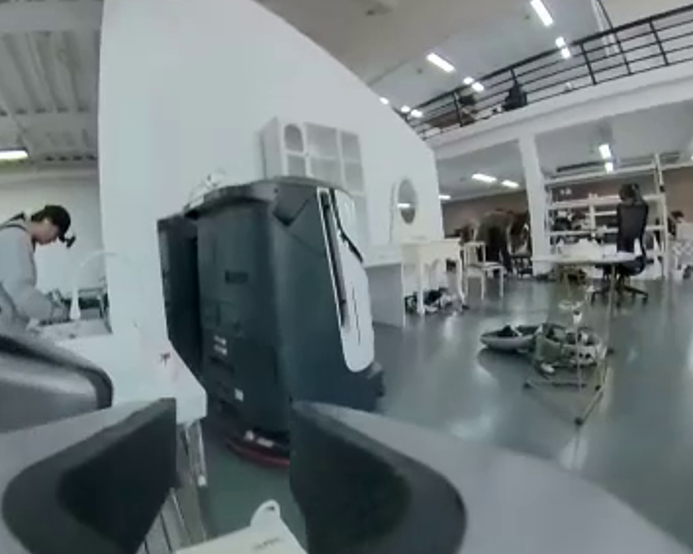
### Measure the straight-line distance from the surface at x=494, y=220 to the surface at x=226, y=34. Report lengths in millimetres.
About 4688 millimetres apart.

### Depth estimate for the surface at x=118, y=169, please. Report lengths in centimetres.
91.7 centimetres, roughly.

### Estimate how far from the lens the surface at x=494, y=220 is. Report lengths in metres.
About 4.992 metres.

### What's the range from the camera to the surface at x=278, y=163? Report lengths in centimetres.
Estimated at 220.0 centimetres.

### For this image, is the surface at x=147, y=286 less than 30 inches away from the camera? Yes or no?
No.

